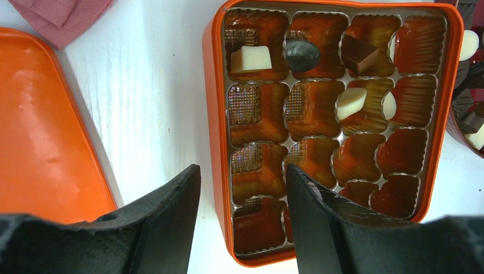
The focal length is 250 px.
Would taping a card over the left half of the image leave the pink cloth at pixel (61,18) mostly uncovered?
no
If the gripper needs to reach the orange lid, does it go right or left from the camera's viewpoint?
left
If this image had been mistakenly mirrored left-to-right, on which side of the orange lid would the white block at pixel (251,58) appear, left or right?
left
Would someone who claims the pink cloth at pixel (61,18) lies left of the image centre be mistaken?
no
